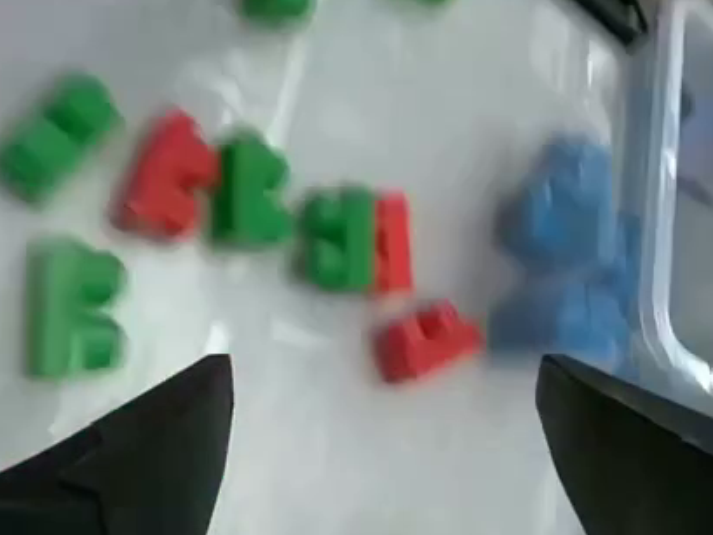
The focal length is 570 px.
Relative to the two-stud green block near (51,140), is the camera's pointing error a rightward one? yes
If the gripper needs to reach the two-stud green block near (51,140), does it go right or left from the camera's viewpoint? left
